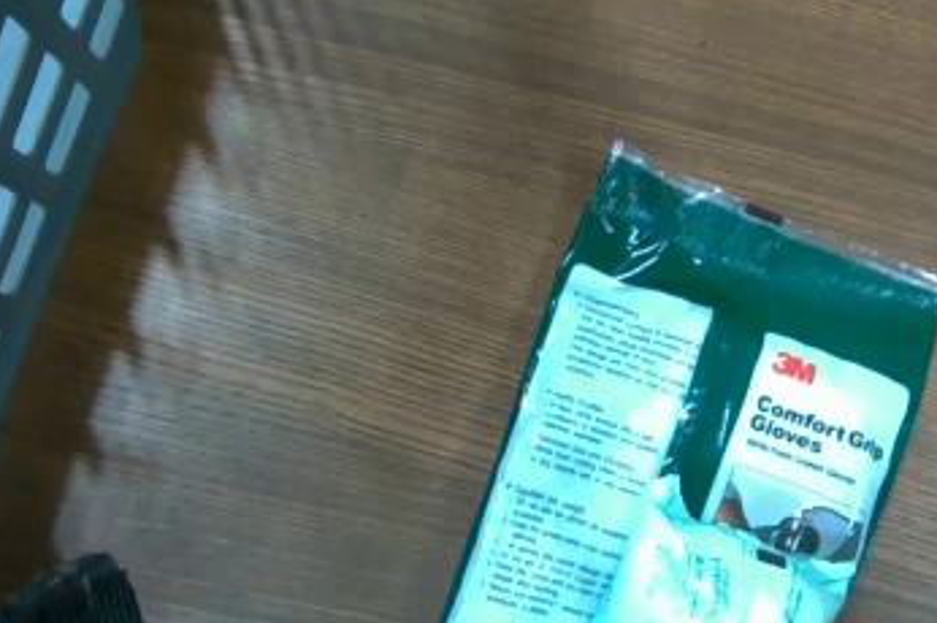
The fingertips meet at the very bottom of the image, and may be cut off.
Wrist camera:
<question>How far would my fingertips travel in a straight line to get to the package @ (724, 375), in m? No need to be exact.</question>
<answer>0.21m</answer>
